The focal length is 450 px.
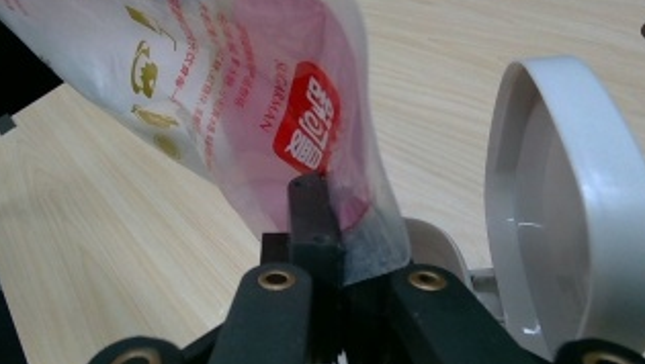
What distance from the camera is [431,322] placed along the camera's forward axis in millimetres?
66

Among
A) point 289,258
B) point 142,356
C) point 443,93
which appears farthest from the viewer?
point 443,93

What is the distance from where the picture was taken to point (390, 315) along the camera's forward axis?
0.077m

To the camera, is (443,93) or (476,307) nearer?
(476,307)

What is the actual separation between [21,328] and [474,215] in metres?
0.331

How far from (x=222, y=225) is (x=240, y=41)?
0.238 metres

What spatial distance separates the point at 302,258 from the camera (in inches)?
3.27

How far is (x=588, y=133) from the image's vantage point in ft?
0.289

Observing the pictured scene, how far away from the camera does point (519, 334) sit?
0.448ft

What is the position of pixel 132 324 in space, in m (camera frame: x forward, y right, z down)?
(0.294, -0.130, 0.097)

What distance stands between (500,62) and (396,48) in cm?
9.8

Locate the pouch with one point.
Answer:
[191,60]

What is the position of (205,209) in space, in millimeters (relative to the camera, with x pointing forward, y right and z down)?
(350, -94, 22)

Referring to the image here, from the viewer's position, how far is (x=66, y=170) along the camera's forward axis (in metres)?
0.429

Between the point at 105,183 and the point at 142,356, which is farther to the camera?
the point at 105,183

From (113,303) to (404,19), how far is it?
0.382 metres

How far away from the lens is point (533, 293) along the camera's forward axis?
0.142 meters

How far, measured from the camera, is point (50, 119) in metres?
0.509
